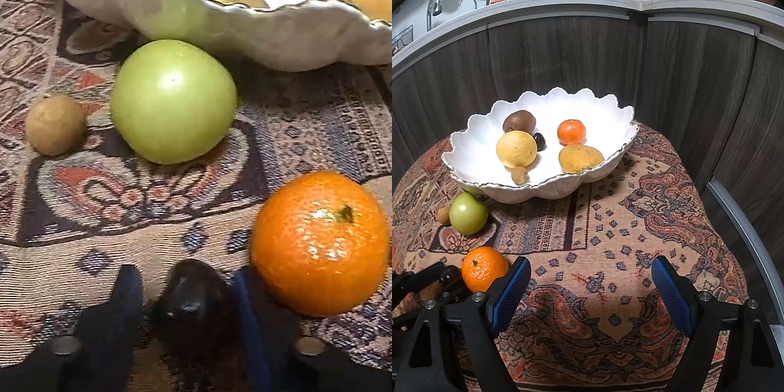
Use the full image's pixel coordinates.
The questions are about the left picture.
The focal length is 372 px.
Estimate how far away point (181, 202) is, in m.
0.144
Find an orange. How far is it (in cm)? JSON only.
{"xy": [322, 241], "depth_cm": 9.9}
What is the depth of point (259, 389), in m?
0.075
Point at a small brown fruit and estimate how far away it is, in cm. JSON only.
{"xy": [56, 125], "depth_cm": 14.1}
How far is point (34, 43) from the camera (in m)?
0.195
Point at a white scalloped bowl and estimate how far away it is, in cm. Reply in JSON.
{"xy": [288, 39], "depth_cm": 12.9}
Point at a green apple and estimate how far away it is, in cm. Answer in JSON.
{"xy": [172, 102], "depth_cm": 12.6}
